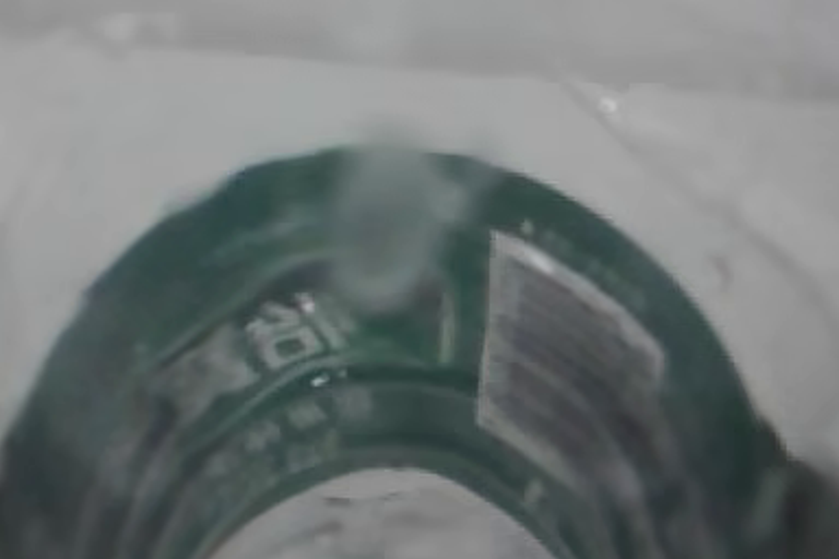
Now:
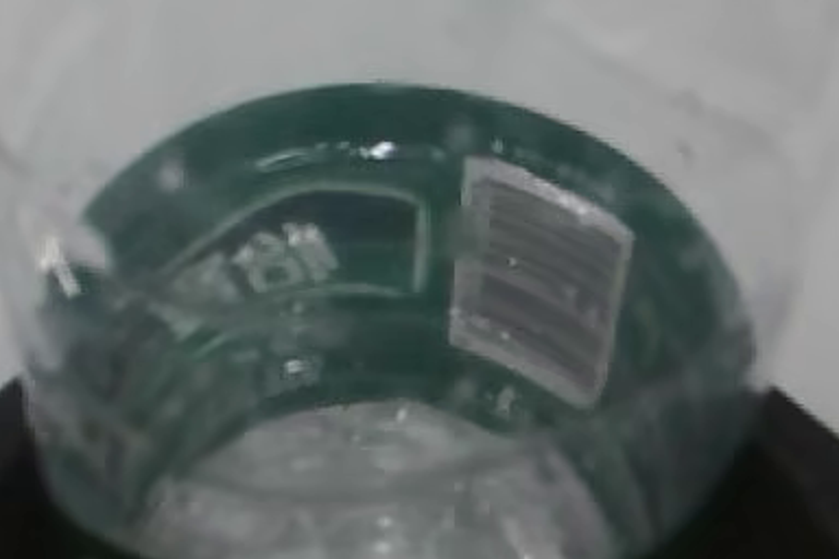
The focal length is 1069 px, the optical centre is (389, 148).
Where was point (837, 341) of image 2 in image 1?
out of view
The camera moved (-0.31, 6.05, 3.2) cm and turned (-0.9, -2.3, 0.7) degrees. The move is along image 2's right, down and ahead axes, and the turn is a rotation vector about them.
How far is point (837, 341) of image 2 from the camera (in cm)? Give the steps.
Match in image 1: out of view, so can't triangulate
Depth by eye ≈ 19.4 cm
